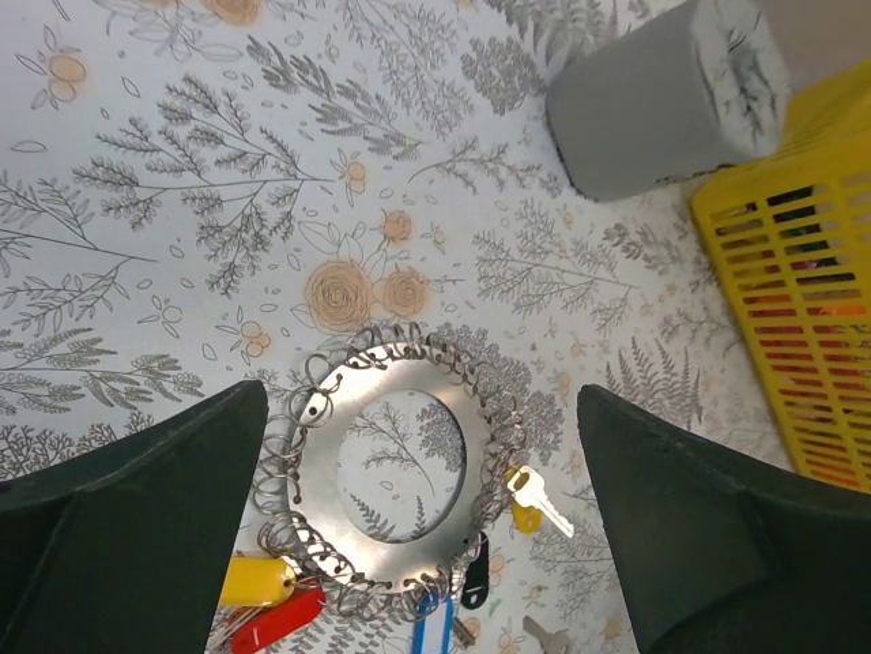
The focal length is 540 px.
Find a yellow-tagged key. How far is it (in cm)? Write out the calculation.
Pixel: (255, 582)
Edge pixels: (257, 557), (257, 605)
Apparent size = 605 − 557 = 48 px
Actual size ≈ 2.2 cm
Depth = focal length × actual size / apparent size = 540 × 2.2 / 48 = 24.8 cm
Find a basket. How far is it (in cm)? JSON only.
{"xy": [784, 218], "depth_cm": 41.0}
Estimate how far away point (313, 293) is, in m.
0.284
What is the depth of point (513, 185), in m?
0.363
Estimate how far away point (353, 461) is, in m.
0.292
